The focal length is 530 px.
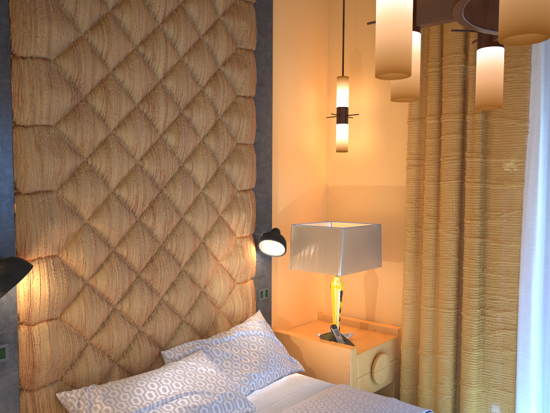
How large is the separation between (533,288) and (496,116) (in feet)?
3.36

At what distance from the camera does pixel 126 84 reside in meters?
2.67

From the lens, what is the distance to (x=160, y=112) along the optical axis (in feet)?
9.21

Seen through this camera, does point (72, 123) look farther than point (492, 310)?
No

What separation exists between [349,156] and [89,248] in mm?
2150

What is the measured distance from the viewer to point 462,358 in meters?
3.24

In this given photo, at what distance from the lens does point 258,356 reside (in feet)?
9.93

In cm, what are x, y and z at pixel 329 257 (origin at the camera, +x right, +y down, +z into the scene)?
(34, 32, 329)

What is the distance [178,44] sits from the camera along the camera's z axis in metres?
2.90

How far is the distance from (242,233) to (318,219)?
0.94 m

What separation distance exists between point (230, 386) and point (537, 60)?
2.45 m

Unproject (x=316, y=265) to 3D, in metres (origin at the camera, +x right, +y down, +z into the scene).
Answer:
(0.26, 0.38, 3.35)

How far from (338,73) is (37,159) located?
2.44 meters

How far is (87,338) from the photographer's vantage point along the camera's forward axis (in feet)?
8.35

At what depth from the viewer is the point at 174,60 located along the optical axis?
2.89 metres

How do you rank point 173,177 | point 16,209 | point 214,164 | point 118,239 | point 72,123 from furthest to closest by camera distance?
point 214,164 > point 173,177 > point 118,239 > point 72,123 > point 16,209

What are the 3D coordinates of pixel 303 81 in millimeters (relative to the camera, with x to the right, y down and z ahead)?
(212, -919, 3891)

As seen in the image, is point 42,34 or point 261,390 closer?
point 42,34

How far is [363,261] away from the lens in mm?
3411

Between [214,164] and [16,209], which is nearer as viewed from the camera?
[16,209]

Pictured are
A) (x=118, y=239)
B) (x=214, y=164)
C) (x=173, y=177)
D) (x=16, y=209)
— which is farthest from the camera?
(x=214, y=164)

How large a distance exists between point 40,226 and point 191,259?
0.92 metres

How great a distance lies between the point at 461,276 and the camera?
10.9ft
